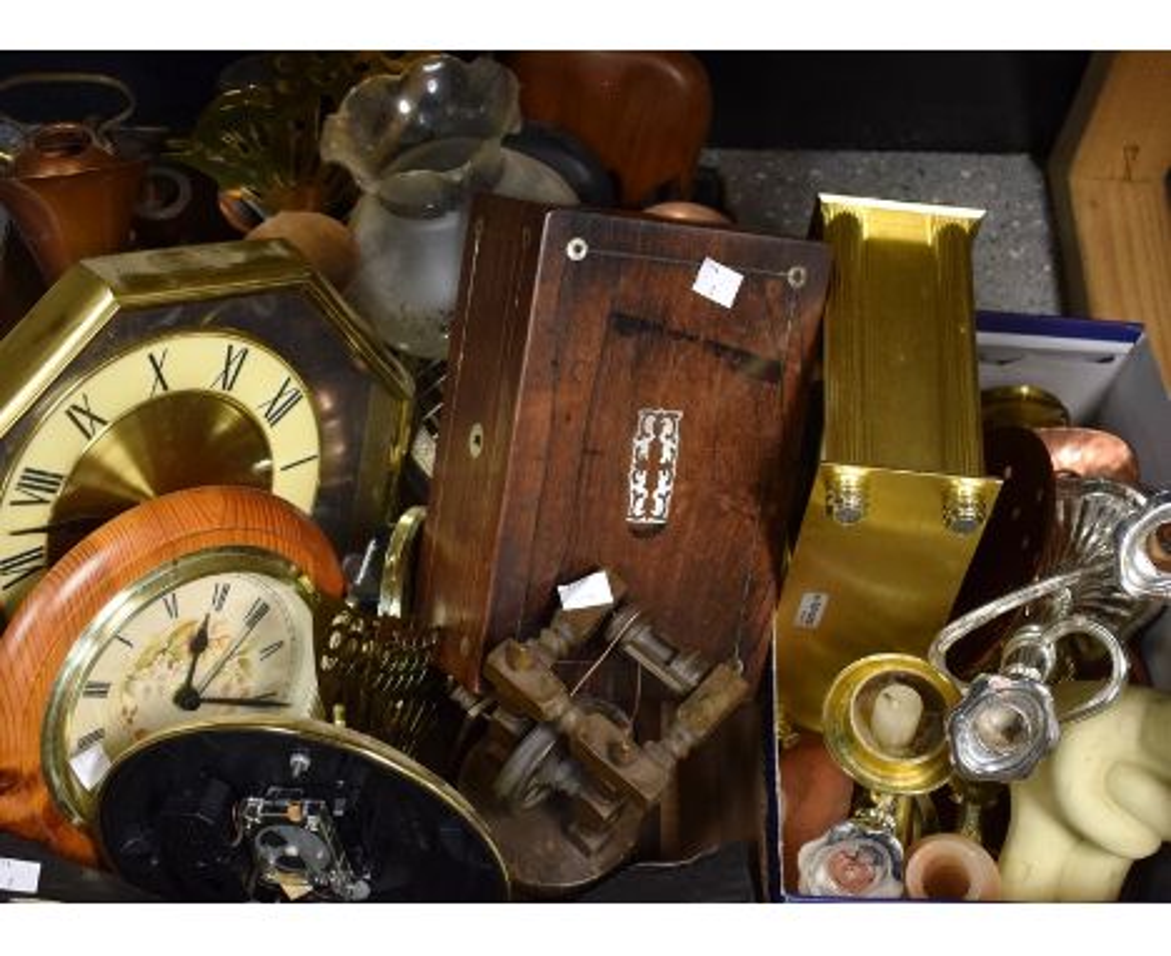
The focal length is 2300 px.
Does the mahogany work box @ (x=619, y=426) measure wider than 4 in across?
yes
How far does the white clock dial @ (x=183, y=666) lie from the point of view of this shot?
44.5 in
The white clock dial @ (x=183, y=666): how long?
5.8 in
